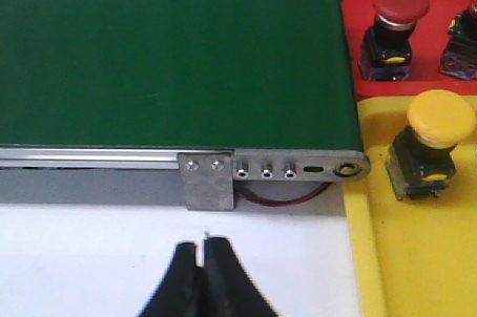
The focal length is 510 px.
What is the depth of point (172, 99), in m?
0.33
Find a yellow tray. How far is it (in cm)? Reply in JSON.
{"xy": [448, 263], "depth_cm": 32.4}
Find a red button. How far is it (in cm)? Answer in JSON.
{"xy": [401, 3], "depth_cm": 35.7}
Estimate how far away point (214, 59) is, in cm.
35.1
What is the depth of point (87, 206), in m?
0.37
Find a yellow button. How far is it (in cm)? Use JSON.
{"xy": [440, 117], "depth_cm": 29.7}
